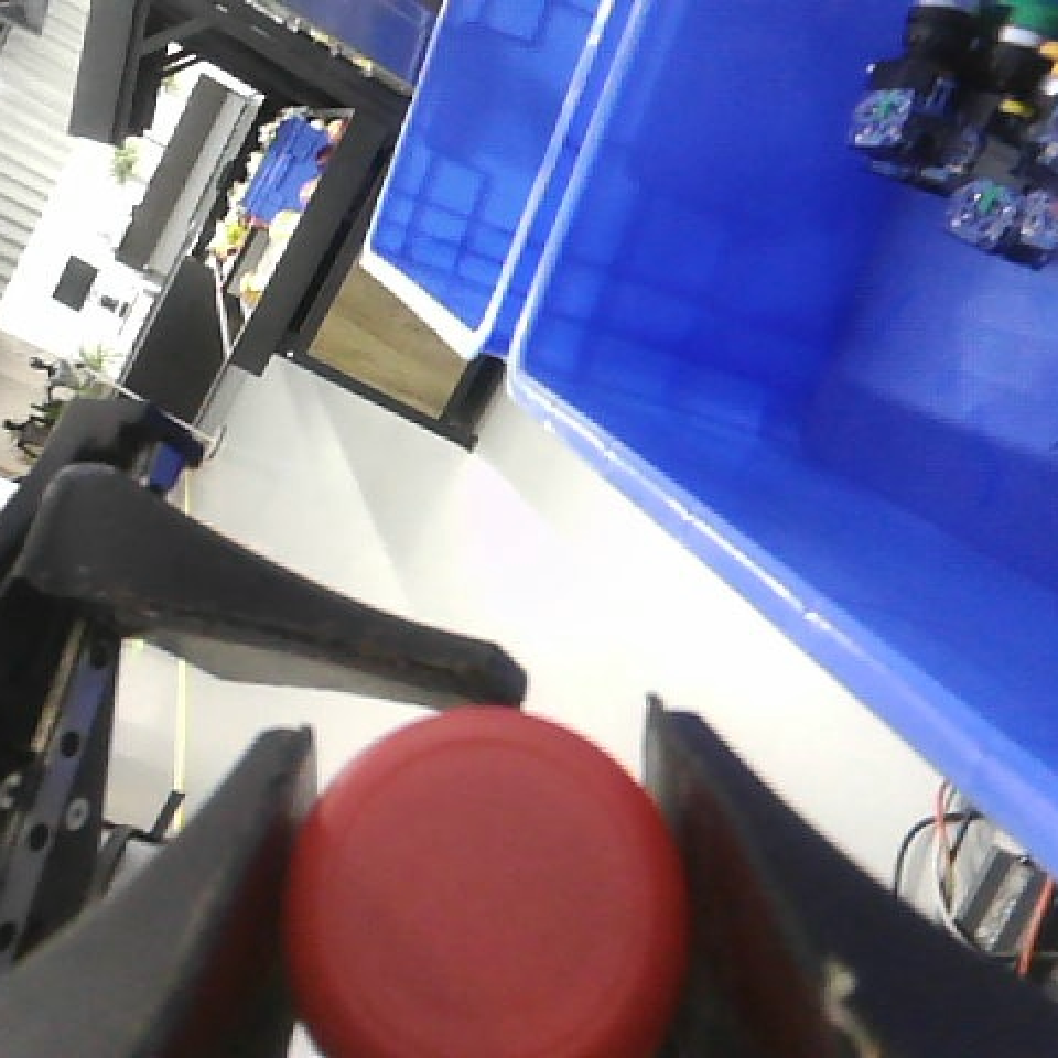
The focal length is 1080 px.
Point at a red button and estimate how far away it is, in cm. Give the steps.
Location: (490, 902)
Edges: (289, 882), (682, 882)
Size in pixels = 682 - 289 = 393 px
True size ≈ 3.5 cm
Depth = focal length · true size / size in pixels = 1080 · 3.5 / 393 = 9.6 cm
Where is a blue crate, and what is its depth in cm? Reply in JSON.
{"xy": [891, 424], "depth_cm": 49.7}
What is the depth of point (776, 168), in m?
0.52
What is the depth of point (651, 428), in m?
0.46
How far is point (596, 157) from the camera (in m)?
0.49
